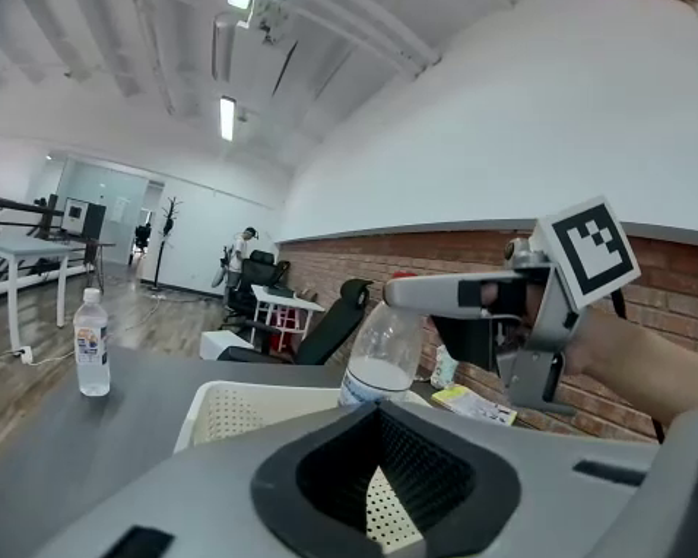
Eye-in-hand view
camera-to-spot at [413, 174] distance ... 1.2 meters
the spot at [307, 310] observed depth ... 2.1 meters
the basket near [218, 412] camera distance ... 0.3 meters
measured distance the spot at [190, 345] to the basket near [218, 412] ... 2.4 meters
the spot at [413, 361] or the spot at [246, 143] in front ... The spot at [413, 361]
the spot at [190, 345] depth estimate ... 2.1 meters
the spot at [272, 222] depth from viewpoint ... 4.7 meters
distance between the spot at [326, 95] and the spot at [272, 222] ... 2.9 meters
